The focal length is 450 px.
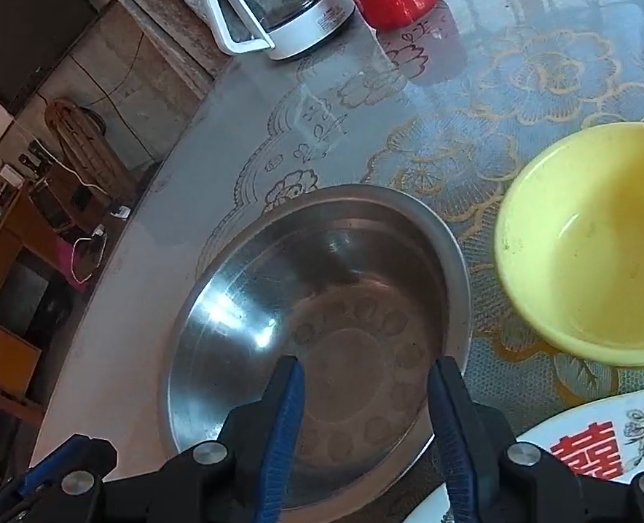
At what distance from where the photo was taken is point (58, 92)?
153.8 cm

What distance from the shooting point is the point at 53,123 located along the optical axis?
164.5 centimetres

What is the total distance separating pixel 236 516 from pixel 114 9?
1520 mm

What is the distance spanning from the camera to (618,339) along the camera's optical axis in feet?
0.52

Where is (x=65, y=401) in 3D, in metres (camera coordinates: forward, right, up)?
(0.412, -0.280, -0.151)

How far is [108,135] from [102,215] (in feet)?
1.41

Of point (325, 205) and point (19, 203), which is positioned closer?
point (325, 205)

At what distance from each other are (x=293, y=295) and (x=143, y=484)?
0.631ft

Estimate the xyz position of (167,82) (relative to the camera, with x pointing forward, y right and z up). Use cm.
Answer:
(138.2, -54.1, 60.2)

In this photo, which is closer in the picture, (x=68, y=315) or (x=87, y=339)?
(x=87, y=339)

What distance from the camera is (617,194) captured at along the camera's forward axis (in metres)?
0.18

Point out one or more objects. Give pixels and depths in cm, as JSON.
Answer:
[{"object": "yellow bowl", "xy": [623, 242], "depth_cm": 18.0}]

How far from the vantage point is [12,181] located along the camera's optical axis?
2321mm

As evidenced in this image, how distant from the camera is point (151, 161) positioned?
171.0cm

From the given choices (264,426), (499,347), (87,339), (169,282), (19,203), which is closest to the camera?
(264,426)

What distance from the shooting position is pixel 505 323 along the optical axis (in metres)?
0.20

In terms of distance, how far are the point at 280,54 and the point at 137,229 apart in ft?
0.92

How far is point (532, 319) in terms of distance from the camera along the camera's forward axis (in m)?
0.15
